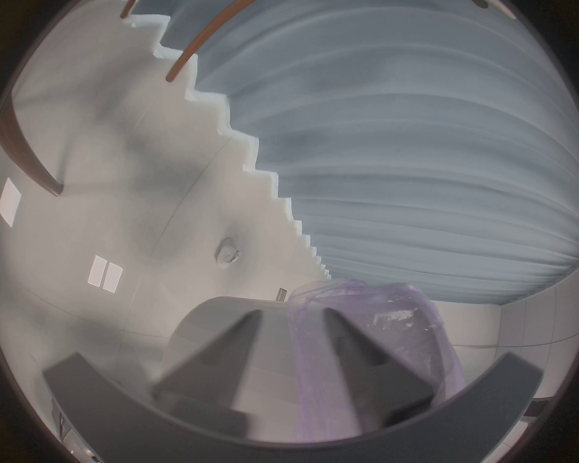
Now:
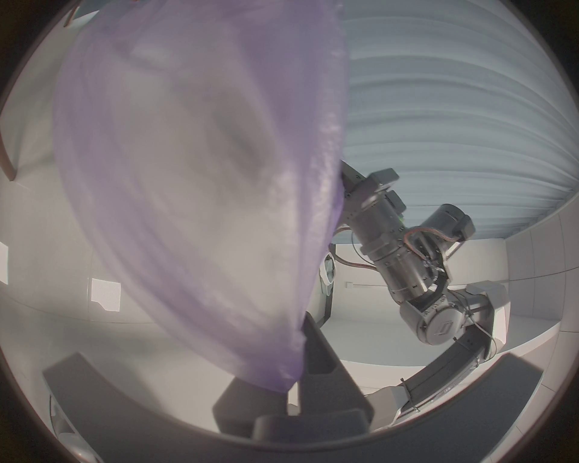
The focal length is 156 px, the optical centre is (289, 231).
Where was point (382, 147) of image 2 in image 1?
[392, 228]
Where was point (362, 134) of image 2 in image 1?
[378, 216]
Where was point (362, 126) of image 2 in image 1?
[379, 210]
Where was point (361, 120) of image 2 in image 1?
[380, 206]
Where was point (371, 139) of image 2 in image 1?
[385, 221]
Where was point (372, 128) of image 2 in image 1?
[387, 213]
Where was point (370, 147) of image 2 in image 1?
[382, 226]
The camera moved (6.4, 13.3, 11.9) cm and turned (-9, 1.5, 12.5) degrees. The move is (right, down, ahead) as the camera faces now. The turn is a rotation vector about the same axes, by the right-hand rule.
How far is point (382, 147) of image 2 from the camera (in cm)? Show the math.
Match in image 1: (392, 228)
Lens distortion: too large to triangulate
Depth ~ 57.0 cm
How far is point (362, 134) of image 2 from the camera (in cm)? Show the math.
Match in image 1: (378, 216)
Lens distortion: too large to triangulate
Depth ~ 53.3 cm
